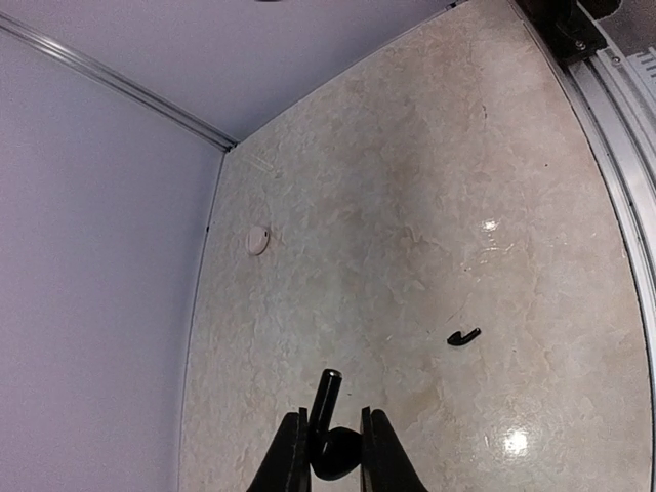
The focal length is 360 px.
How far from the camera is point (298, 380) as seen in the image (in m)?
0.434

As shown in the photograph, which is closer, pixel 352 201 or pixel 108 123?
pixel 352 201

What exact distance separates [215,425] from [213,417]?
0.016m

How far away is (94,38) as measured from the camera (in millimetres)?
582

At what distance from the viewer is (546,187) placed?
30.0cm

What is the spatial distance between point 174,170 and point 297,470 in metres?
0.829

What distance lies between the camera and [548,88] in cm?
32.5

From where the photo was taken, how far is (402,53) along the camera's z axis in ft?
1.708

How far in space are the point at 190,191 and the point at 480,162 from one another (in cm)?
65.9

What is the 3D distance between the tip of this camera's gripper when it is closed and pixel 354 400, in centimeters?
30.0

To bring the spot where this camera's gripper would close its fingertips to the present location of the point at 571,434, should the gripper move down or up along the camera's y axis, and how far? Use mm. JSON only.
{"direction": "down", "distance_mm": 97}

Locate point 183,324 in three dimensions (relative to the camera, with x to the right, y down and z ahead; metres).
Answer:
(-0.303, 0.162, 0.704)

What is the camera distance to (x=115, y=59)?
25.44 inches

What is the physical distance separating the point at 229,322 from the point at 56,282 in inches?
13.19

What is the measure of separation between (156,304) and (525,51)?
75.9 cm

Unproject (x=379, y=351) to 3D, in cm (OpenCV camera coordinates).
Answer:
(5.4, 11.1, 37.2)

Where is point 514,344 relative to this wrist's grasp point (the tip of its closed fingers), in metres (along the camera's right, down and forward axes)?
(0.158, 0.034, 0.183)

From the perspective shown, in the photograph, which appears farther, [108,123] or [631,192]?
[108,123]

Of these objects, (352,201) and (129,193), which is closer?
(352,201)

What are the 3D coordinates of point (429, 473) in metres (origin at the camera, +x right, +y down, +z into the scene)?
(0.093, 0.209, 0.281)

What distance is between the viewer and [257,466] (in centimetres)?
42.7

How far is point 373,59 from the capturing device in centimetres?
56.9

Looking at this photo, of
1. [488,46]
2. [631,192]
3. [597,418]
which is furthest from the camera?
[488,46]

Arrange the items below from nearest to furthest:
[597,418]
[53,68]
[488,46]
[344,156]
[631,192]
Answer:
[597,418] < [631,192] < [488,46] < [344,156] < [53,68]

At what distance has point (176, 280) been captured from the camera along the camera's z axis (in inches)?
28.33

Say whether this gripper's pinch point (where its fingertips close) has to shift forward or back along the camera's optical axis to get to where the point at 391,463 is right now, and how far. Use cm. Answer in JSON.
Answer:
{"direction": "back", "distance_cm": 2.9}

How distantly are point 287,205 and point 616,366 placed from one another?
0.501 m
